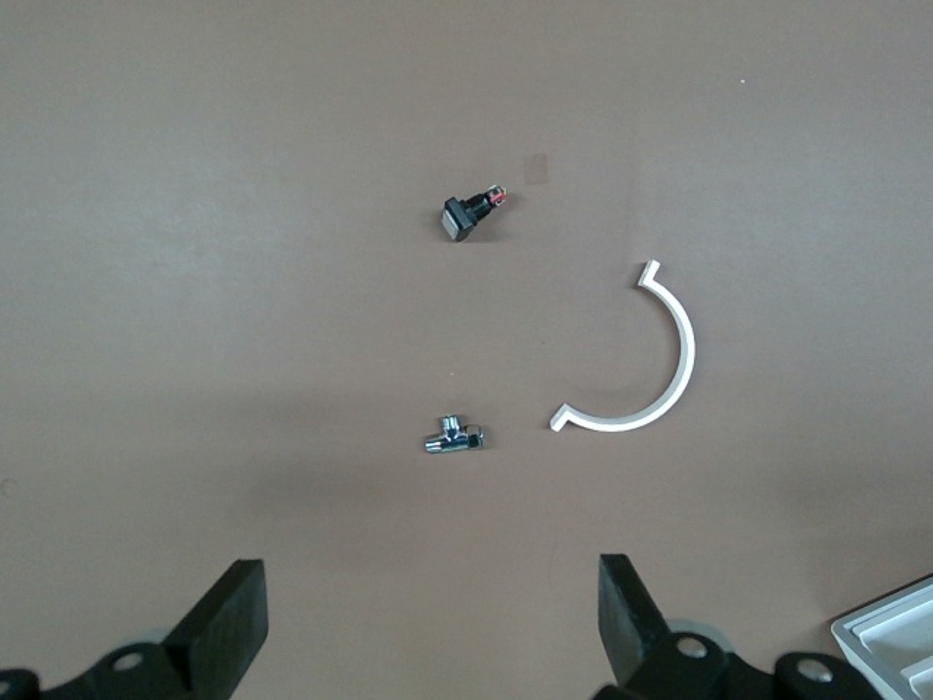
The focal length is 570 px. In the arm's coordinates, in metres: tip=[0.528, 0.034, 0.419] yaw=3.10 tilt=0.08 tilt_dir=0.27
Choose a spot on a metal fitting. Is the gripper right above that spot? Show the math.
Metal fitting: pixel (455, 438)
Where the gripper would land: (494, 369)
Offset right in the picture ≈ -0.040 m
Offset up in the picture ≈ -0.069 m
Picture right, in the arm's axes = (cos(yaw), sin(yaw)) = (cos(3.10), sin(3.10)) = (-0.999, 0.042)
Picture up, in the arm's axes = (-sin(yaw), cos(yaw)) = (-0.042, -0.999)
Move = offset right * picture right + offset up * picture up = -0.040 * (-0.999, 0.042) + (-0.069) * (-0.042, -0.999) = (0.043, 0.067) m
Target = tip + move = (0.528, 0.034) + (0.043, 0.067) = (0.571, 0.101) m
Distance to move = sqrt(0.043^2 + 0.067^2) = 0.080 m
Lined up (within 0.02 m)? 0.080 >= 0.02, so no
